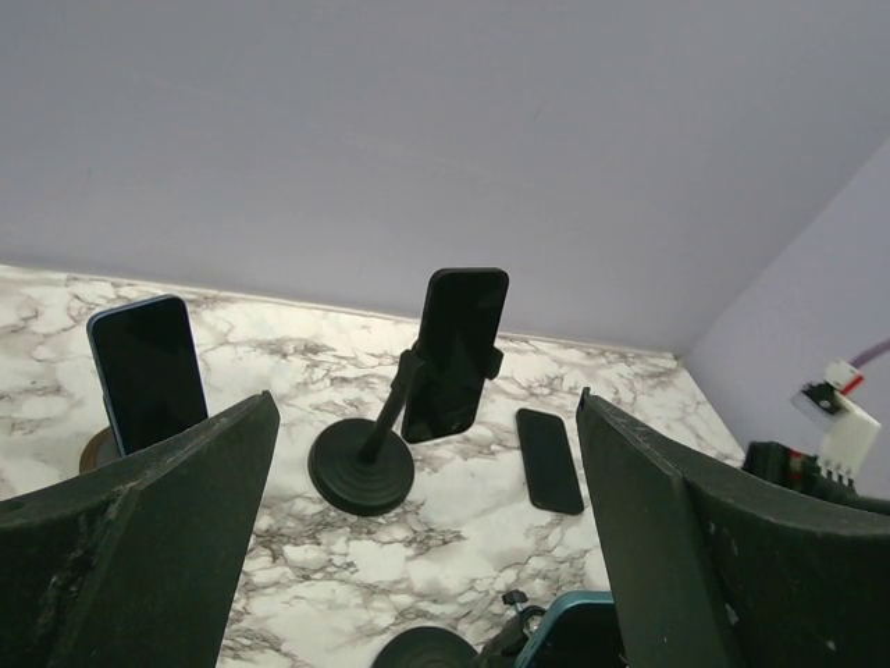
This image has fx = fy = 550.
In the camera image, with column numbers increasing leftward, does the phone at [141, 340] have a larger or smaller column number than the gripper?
Larger
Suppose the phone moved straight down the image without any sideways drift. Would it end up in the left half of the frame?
Yes
